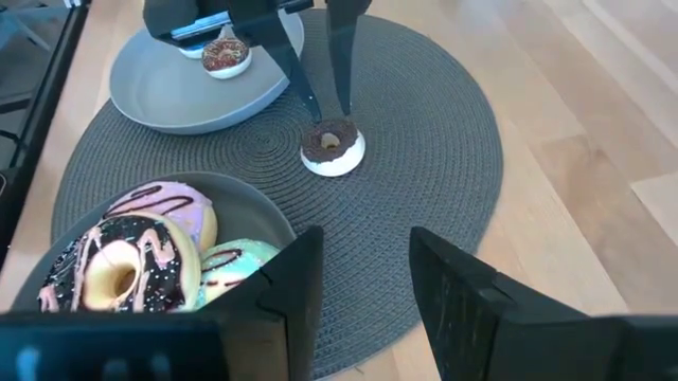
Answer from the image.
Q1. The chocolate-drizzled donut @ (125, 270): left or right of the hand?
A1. Left.

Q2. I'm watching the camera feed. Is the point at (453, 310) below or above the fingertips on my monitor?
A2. Below.

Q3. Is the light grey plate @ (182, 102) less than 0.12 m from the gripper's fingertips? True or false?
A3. False.

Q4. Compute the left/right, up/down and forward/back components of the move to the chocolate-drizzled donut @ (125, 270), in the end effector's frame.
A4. Left: 0.128 m, down: 0.052 m and forward: 0.066 m.

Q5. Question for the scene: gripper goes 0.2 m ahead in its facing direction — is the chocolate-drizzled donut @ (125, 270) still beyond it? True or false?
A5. False.

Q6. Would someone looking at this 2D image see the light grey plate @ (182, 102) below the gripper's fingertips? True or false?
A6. False.

